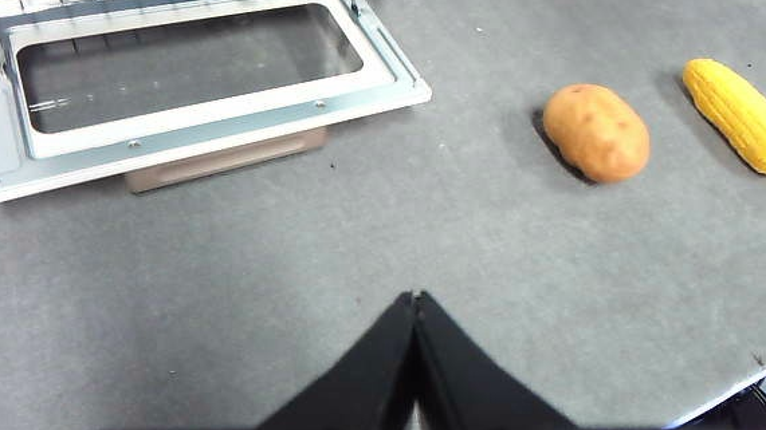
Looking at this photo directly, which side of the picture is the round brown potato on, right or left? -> right
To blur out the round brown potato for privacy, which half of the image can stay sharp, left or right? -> left
